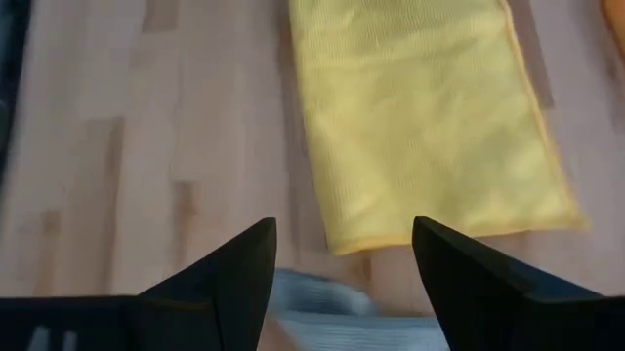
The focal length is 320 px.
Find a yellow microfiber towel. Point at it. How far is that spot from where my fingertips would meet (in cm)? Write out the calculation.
Where the fingertips would meet: pixel (349, 231), depth ≈ 10.9 cm
Yellow microfiber towel: pixel (428, 141), depth ≈ 21.0 cm
Forward = object depth - fingertip depth = 21.0 - 10.9 = 10.1 cm
Right of the fingertips ≈ 6.2 cm
Down from the fingertips ≈ -4.2 cm
Total distance = √(forward² + right² + down²) = √(10.1² + 6.2² + (-4.2)²) = 12.6 cm
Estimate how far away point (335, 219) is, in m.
0.190
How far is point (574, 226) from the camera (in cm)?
19.3
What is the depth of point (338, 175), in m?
0.201
